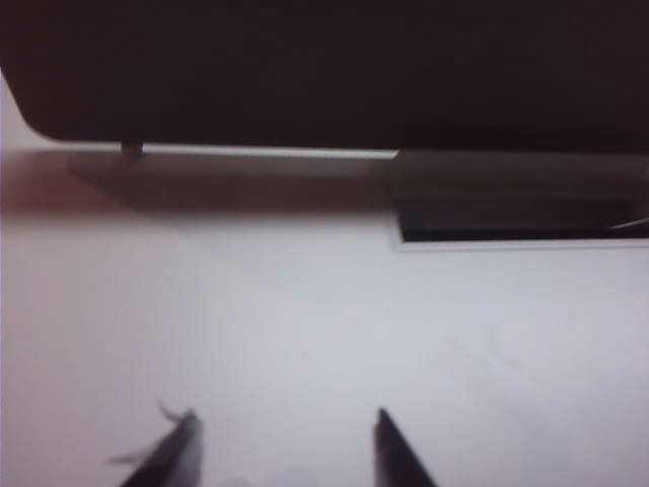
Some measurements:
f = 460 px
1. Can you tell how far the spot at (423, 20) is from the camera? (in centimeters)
It's about 44 centimeters away.
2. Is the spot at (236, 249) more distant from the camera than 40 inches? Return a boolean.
False
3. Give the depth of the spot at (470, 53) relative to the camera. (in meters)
Maybe 0.47 meters.
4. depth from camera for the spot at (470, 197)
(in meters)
0.62 meters, roughly.
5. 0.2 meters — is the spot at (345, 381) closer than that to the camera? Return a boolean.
False
